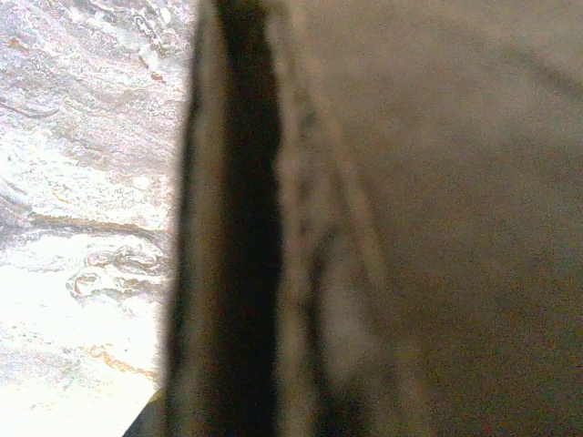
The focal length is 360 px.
sensor-to-point at x=167, y=28 distance ... 27 centimeters.
greater camera distance (the point at x=152, y=305, the point at x=35, y=67) ... The point at x=152, y=305.
the point at x=101, y=352 camera range ... 31 centimeters.
camera-to-point at x=132, y=156 distance ... 28 centimeters.
depth at the point at x=139, y=84 ... 27 centimeters.
the point at x=35, y=398 depth (from camera) ... 31 centimeters.
distance the point at x=152, y=305 to the point at x=101, y=352 ... 6 centimeters.
straight-line distance the point at x=35, y=67 to the point at x=132, y=156 ... 9 centimeters.
